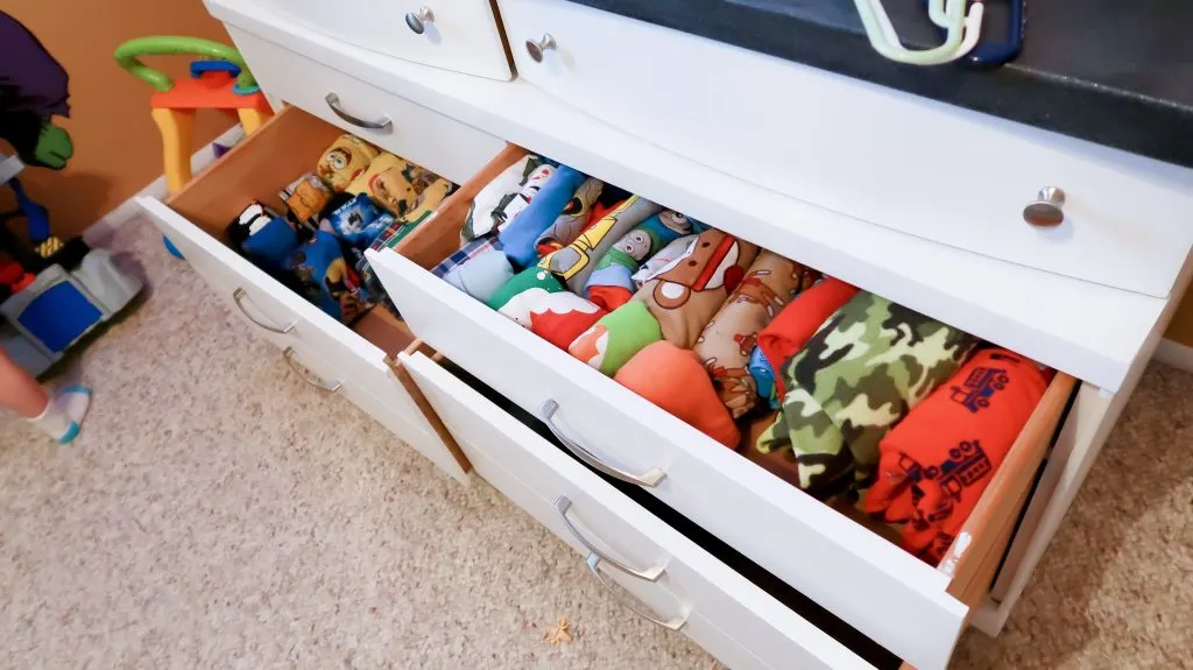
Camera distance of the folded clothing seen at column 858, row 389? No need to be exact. Its depth is about 43 in.
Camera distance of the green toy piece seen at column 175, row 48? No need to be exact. Its depth is about 74 in.
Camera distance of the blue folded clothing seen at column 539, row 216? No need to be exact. Its depth is about 54 in.
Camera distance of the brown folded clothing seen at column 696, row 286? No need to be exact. Its depth is about 50 in.
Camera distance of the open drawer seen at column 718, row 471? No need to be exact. Its depth is about 42 in.
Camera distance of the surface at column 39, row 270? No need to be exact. Its depth is about 85 in.
